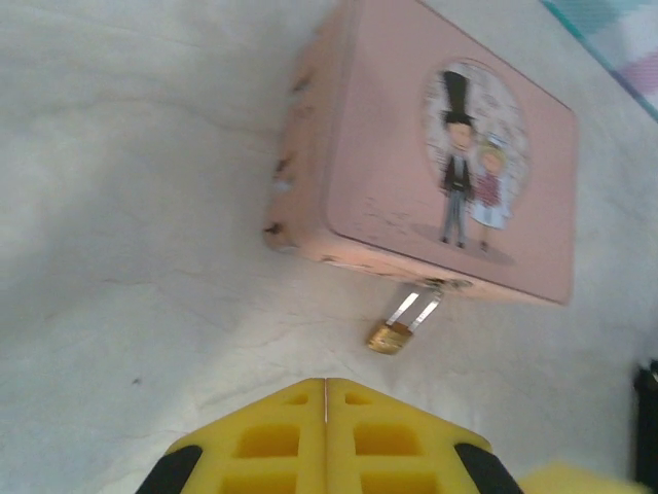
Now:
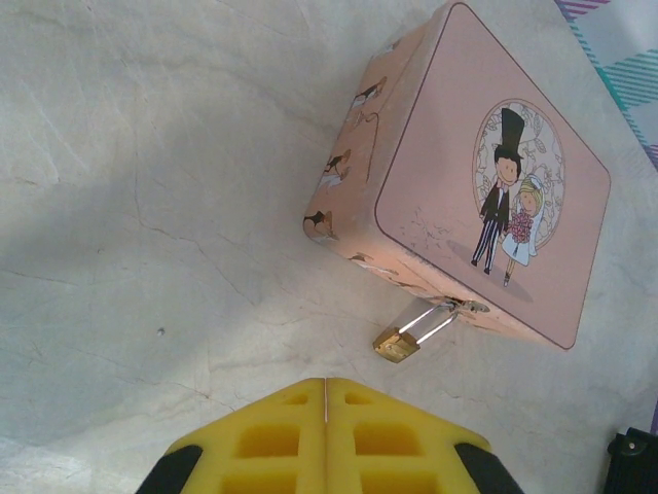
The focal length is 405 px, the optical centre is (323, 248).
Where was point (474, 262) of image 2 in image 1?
[444, 240]
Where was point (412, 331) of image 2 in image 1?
[402, 320]
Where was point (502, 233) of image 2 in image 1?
[468, 201]
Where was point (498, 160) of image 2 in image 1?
[448, 127]
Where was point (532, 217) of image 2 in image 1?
[498, 178]
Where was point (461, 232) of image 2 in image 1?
[423, 212]
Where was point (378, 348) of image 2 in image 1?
[371, 344]
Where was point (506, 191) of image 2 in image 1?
[464, 158]
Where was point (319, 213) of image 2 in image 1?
[275, 224]
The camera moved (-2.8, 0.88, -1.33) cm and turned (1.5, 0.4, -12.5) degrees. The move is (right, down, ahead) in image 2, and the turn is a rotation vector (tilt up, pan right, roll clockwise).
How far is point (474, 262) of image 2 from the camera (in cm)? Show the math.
In image 1: (444, 240)
Lens distortion: small
Corrected for the turn = (444, 240) rotated by (-1.5, -0.4, 12.5) degrees = (439, 277)
Disparity in x = 439 - 474 = -35 px
Pixels from centre = 439 - 323 = 116 px
Depth = (focal length * move right - pixels from centre * move ahead) / disparity = (405 * (-2.8) - 116 * (-1.33)) / (-35) = (-1134 - (-154.28)) / (-35) = -979.72 / (-35) = 28.0 cm
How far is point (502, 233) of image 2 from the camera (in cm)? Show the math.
In image 1: (468, 201)
Lens distortion: small
Corrected for the turn = (468, 201) rotated by (-1.5, -0.4, 12.5) degrees = (470, 244)
Disparity in x = 470 - 502 = -32 px
Pixels from centre = 470 - 323 = 147 px
Depth = (focal length * move right - pixels from centre * move ahead) / disparity = (405 * (-2.8) - 147 * (-1.33)) / (-32) = (-1134 - (-195.51)) / (-32) = -938.49 / (-32) = 29.3 cm
